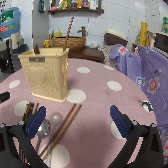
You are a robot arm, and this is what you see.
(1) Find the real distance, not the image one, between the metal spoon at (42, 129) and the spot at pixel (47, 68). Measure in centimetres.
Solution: roughly 15.0 cm
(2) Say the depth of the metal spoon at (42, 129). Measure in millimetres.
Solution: roughly 149 mm
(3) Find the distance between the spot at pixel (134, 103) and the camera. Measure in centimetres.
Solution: roughly 26.1 cm
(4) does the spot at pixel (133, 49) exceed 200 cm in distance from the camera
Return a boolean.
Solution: false
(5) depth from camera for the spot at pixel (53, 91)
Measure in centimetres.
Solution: roughly 22.3 cm
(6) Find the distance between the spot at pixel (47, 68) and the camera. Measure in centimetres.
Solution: roughly 17.3 cm
